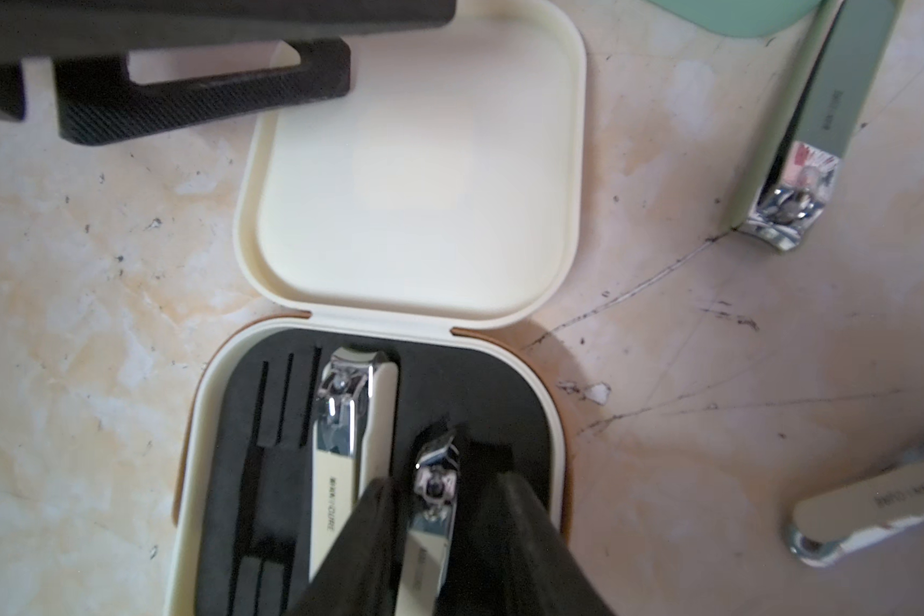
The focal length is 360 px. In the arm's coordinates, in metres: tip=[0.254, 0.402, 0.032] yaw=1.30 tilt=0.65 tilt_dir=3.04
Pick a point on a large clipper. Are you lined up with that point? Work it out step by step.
Large clipper: pixel (351, 427)
Where the gripper would land if it went straight down: (440, 507)
Error right in the picture ≈ -0.024 m
Error up in the picture ≈ 0.019 m
Picture right, in the arm's axes = (cos(yaw), sin(yaw)) = (cos(1.30), sin(1.30)) = (0.267, 0.964)
Picture up, in the arm's axes = (-sin(yaw), cos(yaw)) = (-0.964, 0.267)
Move = error right × picture right + error up × picture up = -0.024 × (0.267, 0.964) + 0.019 × (-0.964, 0.267) = (-0.025, -0.018) m
New position = tip + move = (0.254, 0.402) + (-0.025, -0.018) = (0.229, 0.384) m
Length of the move = √((-0.025)² + (-0.018)²) = 0.031 m
Lined up (within 0.02 m)? 0.031 ≥ 0.02, so no
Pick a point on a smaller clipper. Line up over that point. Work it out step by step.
Smaller clipper: pixel (435, 489)
Where the gripper would land if it went straight down: (440, 507)
Error right in the picture ≈ -0.001 m
Error up in the picture ≈ 0.004 m
Picture right, in the arm's axes = (cos(yaw), sin(yaw)) = (cos(1.30), sin(1.30)) = (0.267, 0.964)
Picture up, in the arm's axes = (-sin(yaw), cos(yaw)) = (-0.964, 0.267)
Move = error right × picture right + error up × picture up = -0.001 × (0.267, 0.964) + 0.004 × (-0.964, 0.267) = (-0.004, 0.000) m
New position = tip + move = (0.254, 0.402) + (-0.004, 0.000) = (0.250, 0.402) m
Length of the move = √((-0.004)² + 0.000²) = 0.004 m
Lined up to begin with (within 0.02 m)? 0.004 < 0.02, so yes
